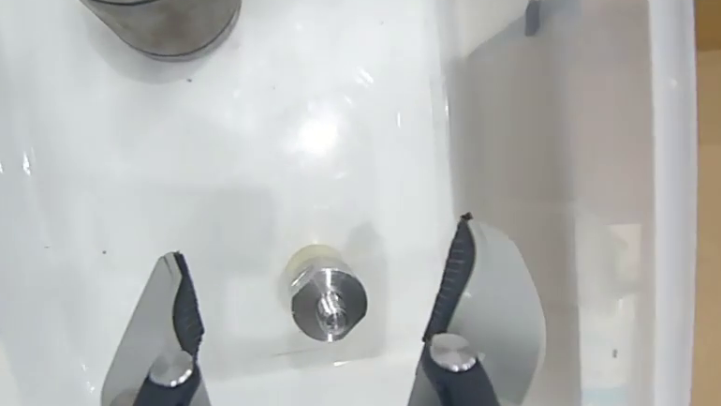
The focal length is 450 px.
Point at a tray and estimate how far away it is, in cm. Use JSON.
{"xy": [550, 57], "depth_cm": 12.2}
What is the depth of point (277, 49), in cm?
17.2
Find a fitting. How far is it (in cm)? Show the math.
Pixel: (327, 303)
Opposite edges: (292, 316), (351, 271)
Span in the image = √((351 − 292)² + (316 − 271)²) = 74 px
True span ≈ 2.5 cm
Depth = focal length × true span / span in the image = 450 × 2.5 / 74 = 15.2 cm
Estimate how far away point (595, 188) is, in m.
0.11
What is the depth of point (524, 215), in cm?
14.7
